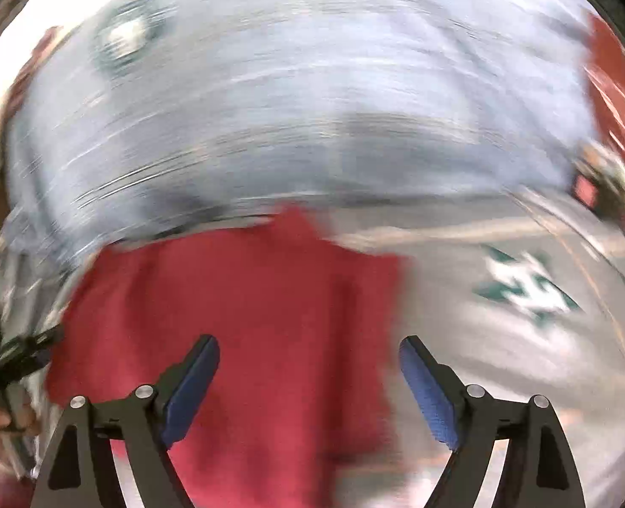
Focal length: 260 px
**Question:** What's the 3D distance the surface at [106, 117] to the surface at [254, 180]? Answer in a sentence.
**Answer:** It's about 28.7cm.

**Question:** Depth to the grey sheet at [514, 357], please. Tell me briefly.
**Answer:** About 13.9cm.

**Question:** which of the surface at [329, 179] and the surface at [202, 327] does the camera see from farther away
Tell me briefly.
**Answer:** The surface at [329, 179], by depth.

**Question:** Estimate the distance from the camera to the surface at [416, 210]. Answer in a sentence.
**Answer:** The surface at [416, 210] sits about 28.9cm away.

